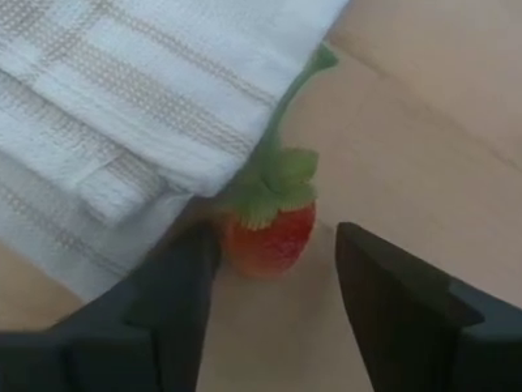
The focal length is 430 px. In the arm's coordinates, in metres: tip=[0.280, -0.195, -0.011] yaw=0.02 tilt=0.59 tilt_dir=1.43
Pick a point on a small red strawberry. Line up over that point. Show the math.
Small red strawberry: pixel (268, 239)
Going straight down, the gripper lands at: (273, 250)
Gap right in the image ≈ -0.004 m
Gap up in the image ≈ 0.002 m
Image right, in the arm's axes = (cos(yaw), sin(yaw)) = (cos(0.02), sin(0.02)) = (1.000, 0.020)
Image up, in the arm's axes = (-sin(yaw), cos(yaw)) = (-0.020, 1.000)
Move = gap right × image right + gap up × image up = -0.004 × (1.000, 0.020) + 0.002 × (-0.020, 1.000) = (-0.004, 0.002) m
New position = tip + move = (0.280, -0.195) + (-0.004, 0.002) = (0.276, -0.193) m
Length of the move = √((-0.004)² + 0.002²) = 0.004 m
Lined up already (within 0.02 m)? 0.004 < 0.02, so yes
